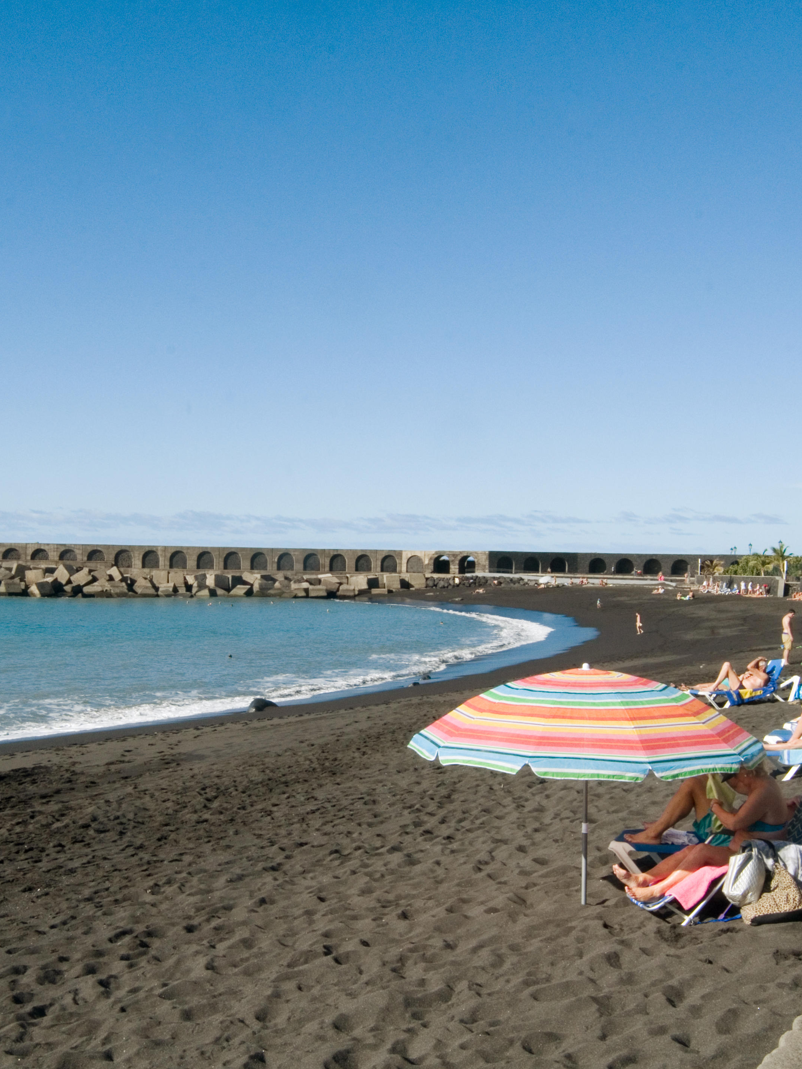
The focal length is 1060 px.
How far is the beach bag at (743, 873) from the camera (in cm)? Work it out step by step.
Edges: (755, 848), (738, 907)
Real span ≈ 31.8 cm
Apparent span = √((755 − 738)² + (907 − 848)²) = 61 px
Depth = focal length × real span / apparent span = 1060 × 31.8 / 61 = 552.6 cm
